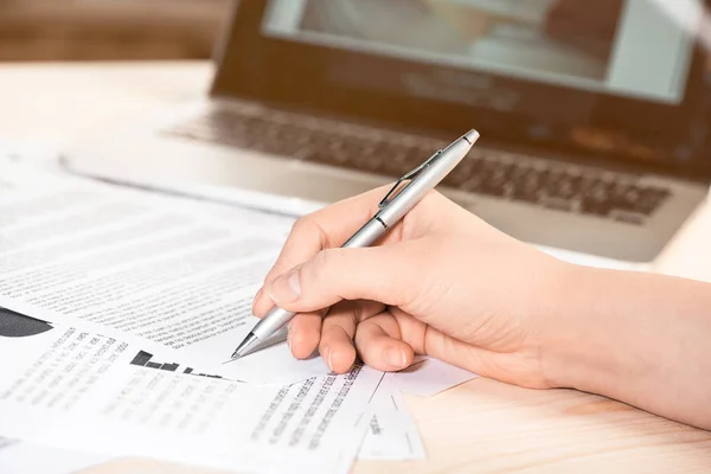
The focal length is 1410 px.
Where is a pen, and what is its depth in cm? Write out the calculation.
Position in the image: (377, 223)
Opposite edges: (232, 358), (474, 130)
Apparent size = √((474 - 232)² + (358 - 130)²) = 332 px
True size ≈ 12.7 cm
Depth = focal length × true size / apparent size = 1410 × 12.7 / 332 = 53.9 cm
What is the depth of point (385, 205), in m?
0.544
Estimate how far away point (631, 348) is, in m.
0.515
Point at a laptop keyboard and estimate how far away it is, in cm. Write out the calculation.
Position in the image: (414, 152)
Opposite edges: (165, 130), (663, 202)
Apparent size = √((663 - 165)² + (202 - 130)²) = 503 px
True size ≈ 27.5 cm
Depth = focal length × true size / apparent size = 1410 × 27.5 / 503 = 77.1 cm
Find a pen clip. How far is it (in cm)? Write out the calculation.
Position in the image: (408, 178)
Opposite edges: (378, 205), (440, 149)
Apparent size = √((440 - 378)² + (205 - 149)²) = 84 px
True size ≈ 3.2 cm
Depth = focal length × true size / apparent size = 1410 × 3.2 / 84 = 53.7 cm
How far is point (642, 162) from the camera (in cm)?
80.3
